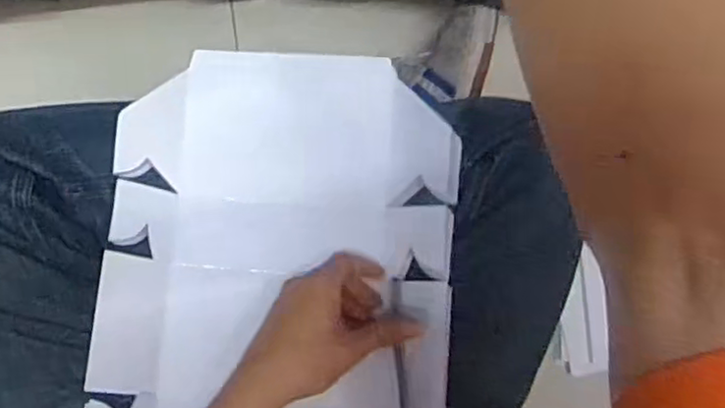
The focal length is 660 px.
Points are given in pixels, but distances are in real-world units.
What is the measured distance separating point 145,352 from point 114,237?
0.310ft

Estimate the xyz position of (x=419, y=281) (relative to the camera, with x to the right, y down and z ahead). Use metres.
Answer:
(0.043, 0.061, 0.528)

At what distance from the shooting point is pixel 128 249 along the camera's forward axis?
0.504m

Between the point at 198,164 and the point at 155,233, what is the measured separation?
6.9 centimetres

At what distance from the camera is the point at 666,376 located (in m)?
0.214

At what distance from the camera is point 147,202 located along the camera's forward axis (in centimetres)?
52.1

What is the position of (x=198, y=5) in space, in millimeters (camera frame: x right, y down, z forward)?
(-169, -204, 675)

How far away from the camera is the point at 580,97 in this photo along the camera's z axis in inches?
7.63

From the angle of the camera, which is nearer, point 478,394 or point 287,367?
point 287,367

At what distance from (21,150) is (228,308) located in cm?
20.2

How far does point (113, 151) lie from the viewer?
514 mm

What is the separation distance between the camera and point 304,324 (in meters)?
0.452

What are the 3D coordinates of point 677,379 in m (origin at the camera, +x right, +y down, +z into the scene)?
(0.092, 0.053, 0.212)

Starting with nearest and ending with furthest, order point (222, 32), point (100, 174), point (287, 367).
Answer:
point (287, 367) < point (100, 174) < point (222, 32)

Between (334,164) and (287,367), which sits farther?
(334,164)

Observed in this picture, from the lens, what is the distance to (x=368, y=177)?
0.549m

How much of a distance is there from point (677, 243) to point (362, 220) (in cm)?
35.3

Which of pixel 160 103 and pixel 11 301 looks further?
pixel 160 103

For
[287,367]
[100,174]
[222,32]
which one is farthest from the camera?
[222,32]

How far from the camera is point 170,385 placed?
0.496 m

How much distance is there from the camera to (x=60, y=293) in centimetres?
46.3

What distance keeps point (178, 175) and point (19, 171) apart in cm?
12.6

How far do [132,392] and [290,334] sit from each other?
0.139m
